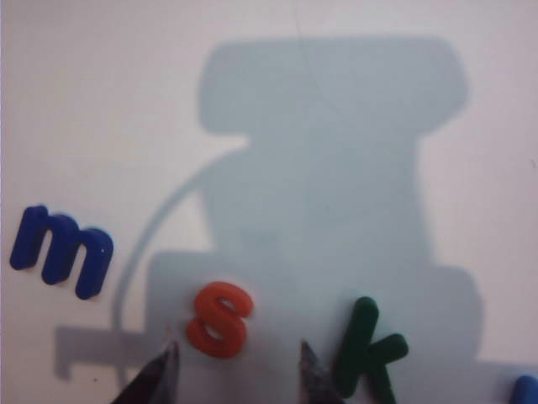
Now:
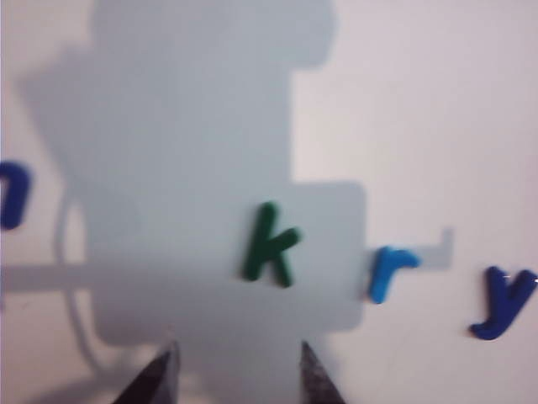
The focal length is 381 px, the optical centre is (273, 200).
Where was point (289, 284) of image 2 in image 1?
out of view
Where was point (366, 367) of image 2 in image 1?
out of view
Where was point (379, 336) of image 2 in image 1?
out of view
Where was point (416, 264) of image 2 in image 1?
out of view
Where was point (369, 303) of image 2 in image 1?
out of view
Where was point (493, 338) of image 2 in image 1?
out of view
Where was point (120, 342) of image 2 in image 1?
out of view
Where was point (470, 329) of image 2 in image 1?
out of view
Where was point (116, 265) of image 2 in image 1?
hidden
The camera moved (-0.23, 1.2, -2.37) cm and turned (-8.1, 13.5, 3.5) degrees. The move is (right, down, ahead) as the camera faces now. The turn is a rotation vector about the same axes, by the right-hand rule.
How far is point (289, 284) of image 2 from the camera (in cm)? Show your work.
Match in image 1: out of view, so can't triangulate
Depth ≈ 15.8 cm
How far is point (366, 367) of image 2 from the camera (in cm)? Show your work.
Match in image 1: out of view, so can't triangulate
Depth ≈ 17.1 cm
